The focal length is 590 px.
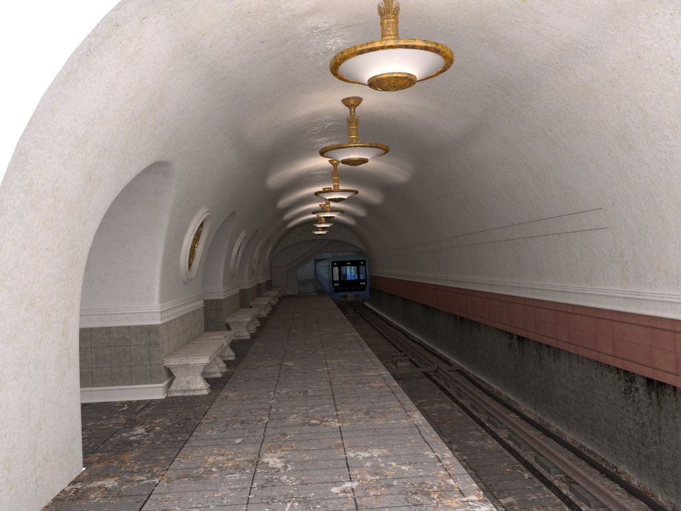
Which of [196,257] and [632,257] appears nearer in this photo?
[632,257]

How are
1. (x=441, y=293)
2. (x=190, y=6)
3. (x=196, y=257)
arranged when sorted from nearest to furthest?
1. (x=190, y=6)
2. (x=196, y=257)
3. (x=441, y=293)

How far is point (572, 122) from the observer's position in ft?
20.7

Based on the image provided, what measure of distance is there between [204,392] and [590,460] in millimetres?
5052

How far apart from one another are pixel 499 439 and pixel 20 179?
7712 mm

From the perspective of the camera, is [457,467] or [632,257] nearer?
[457,467]

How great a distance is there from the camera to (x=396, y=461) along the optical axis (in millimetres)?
4904

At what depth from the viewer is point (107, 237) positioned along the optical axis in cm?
759

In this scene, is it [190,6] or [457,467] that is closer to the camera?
[190,6]

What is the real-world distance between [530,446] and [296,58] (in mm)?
5989

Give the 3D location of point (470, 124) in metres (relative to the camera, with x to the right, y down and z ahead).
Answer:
(1.82, -1.84, 8.26)

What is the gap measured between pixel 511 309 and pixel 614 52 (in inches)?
246

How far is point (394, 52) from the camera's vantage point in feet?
14.5

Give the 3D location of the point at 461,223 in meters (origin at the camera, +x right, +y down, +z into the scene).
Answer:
(2.58, -0.69, 12.54)

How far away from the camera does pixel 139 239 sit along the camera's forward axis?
25.0ft

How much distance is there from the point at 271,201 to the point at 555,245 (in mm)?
9127

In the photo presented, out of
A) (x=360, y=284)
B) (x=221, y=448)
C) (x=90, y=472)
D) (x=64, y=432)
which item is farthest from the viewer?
(x=360, y=284)

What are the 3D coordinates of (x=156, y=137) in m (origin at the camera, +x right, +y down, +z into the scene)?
(-1.75, -1.12, 5.60)

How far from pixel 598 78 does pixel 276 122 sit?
459 centimetres

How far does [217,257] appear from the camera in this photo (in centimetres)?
1370

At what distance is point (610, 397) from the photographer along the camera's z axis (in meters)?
7.39

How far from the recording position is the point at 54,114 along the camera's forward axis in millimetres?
3715

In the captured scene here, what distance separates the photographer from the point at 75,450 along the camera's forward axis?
16.0ft
